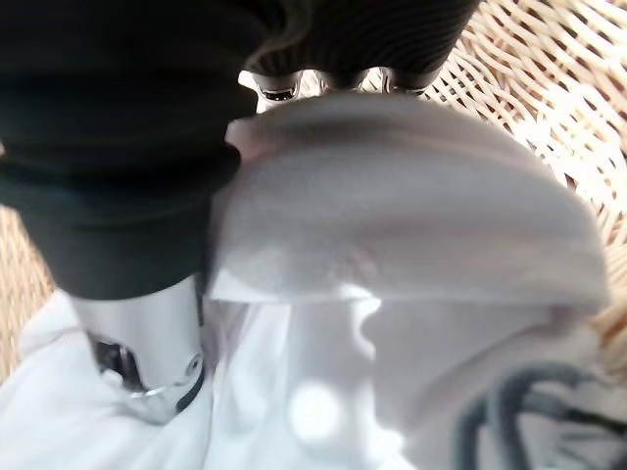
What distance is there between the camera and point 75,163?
4.9 cm

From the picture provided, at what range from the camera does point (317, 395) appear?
98 mm

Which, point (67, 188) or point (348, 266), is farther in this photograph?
point (348, 266)

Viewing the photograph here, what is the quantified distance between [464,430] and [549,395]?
0.027 m

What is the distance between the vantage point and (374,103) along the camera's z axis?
8.8 cm

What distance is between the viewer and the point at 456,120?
91 mm

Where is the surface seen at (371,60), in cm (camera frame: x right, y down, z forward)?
(1.9, -5.0, 8.1)

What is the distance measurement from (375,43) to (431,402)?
0.329ft

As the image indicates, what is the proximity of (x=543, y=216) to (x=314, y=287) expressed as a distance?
0.070m

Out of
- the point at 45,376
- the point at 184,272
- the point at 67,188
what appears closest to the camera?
the point at 67,188

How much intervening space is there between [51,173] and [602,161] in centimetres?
23.4

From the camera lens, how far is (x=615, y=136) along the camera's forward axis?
0.158 metres

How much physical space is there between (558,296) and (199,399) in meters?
0.116

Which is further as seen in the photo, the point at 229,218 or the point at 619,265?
the point at 619,265

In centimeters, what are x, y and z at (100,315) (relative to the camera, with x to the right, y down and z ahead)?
(-4.4, 1.5, 6.9)

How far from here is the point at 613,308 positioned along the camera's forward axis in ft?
0.369

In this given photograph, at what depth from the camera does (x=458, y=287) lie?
0.293 feet

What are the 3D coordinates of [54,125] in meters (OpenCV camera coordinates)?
(-0.035, -0.018, 0.045)

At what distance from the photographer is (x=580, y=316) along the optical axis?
0.096m

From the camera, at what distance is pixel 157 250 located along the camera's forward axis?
64 millimetres

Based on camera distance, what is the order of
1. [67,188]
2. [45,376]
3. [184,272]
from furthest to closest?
1. [45,376]
2. [184,272]
3. [67,188]

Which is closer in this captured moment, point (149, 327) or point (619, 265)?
point (149, 327)

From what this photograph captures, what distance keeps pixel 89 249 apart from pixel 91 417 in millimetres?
78
